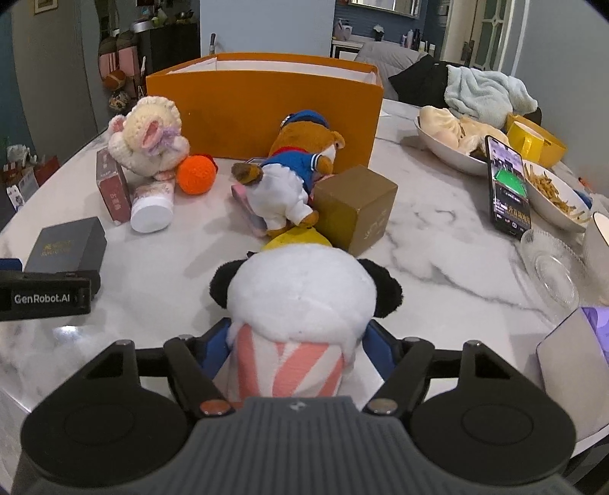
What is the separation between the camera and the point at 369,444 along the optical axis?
0.046 metres

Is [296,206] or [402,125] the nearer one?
[296,206]

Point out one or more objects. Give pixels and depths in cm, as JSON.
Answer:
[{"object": "panda plush", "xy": [305, 289], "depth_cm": 10.9}, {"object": "orange box", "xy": [263, 110], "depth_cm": 29.8}]

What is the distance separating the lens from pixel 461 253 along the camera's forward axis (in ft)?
0.827

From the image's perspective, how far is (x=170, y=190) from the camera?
0.259 metres

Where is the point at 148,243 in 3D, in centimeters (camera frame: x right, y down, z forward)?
(-14.4, -1.9, 23.0)

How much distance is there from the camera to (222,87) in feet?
0.910

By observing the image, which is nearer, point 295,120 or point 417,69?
point 295,120

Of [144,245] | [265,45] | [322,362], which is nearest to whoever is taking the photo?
[322,362]

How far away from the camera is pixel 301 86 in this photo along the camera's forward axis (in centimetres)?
26.9

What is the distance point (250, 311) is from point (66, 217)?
0.317m

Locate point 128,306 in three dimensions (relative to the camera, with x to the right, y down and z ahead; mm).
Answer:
(-134, 31, 184)

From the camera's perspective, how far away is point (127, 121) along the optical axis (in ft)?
0.708

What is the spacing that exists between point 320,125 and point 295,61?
306 mm

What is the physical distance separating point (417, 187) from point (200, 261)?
0.863ft

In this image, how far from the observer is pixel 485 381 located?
6.1 cm

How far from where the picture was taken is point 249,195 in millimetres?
216

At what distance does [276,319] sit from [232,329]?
2.3 cm
